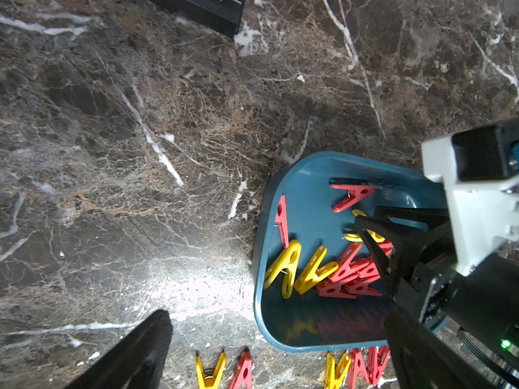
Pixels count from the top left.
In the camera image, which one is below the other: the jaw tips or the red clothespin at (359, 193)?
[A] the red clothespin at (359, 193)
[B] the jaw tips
B
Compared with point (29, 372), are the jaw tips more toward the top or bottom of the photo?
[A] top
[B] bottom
A
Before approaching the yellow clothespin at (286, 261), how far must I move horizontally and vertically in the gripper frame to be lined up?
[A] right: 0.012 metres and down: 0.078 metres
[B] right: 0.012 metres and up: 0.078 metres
A
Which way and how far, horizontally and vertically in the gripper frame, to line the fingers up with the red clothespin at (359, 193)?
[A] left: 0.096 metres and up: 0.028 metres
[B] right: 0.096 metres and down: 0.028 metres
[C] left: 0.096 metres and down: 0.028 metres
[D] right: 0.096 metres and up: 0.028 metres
B
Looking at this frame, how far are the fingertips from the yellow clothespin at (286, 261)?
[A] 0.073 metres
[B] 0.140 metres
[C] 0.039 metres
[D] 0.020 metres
B
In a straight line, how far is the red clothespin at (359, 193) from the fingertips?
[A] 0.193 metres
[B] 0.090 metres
A
